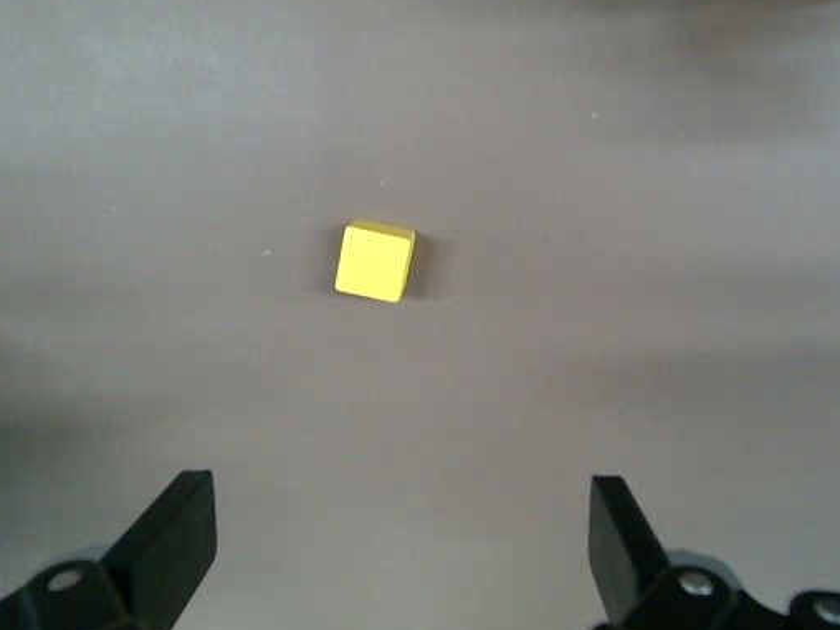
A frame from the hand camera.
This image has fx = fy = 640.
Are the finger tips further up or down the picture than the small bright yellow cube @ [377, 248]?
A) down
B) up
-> A)
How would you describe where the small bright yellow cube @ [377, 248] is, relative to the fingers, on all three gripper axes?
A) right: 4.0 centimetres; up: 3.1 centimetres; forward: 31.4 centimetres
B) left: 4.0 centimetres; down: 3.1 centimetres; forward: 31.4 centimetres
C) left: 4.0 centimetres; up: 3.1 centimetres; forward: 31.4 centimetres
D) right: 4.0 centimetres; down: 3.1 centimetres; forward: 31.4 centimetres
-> C)
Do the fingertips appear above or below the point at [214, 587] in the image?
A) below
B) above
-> B)
